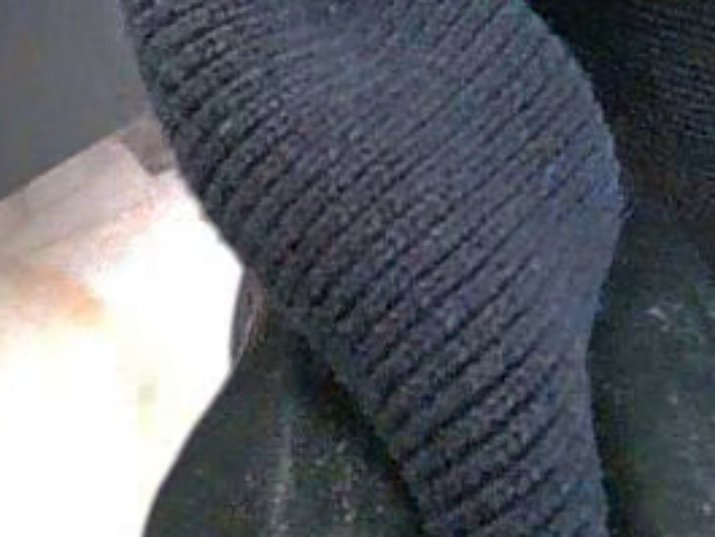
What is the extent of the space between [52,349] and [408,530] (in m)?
0.796

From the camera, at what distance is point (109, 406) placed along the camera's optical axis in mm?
800

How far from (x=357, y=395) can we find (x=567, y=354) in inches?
0.45

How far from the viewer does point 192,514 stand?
63mm

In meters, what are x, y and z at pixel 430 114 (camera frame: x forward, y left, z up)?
(0.060, -0.004, 0.009)

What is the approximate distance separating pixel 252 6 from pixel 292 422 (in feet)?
0.075

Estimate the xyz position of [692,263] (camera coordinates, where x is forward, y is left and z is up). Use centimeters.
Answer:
(8.0, -2.5, 0.0)

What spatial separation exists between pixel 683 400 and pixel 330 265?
2.2 centimetres

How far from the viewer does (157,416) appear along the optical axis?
79.5cm

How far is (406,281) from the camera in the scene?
0.056 m

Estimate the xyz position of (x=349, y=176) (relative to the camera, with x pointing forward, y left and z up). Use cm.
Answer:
(5.7, 0.0, 0.5)

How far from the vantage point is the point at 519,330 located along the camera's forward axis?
2.25 inches

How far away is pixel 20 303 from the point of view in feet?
2.740

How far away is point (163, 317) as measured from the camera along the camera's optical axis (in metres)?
0.826

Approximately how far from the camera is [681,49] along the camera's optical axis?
3.53 inches

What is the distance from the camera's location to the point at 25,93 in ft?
2.002
